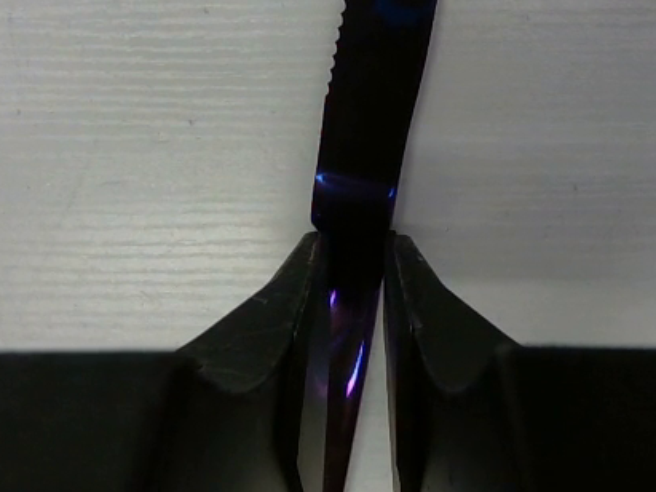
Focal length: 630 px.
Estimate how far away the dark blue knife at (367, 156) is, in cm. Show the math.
Physical size: about 1.8 cm
Opposite edges: (320, 147), (401, 163)
Size in pixels = sqrt((401 - 320)^2 + (163 - 147)^2) = 83 px
Depth = focal length * physical size / size in pixels = 630 * 1.8 / 83 = 13.7 cm
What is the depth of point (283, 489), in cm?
6.7
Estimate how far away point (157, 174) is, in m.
0.146
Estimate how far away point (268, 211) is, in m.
0.148
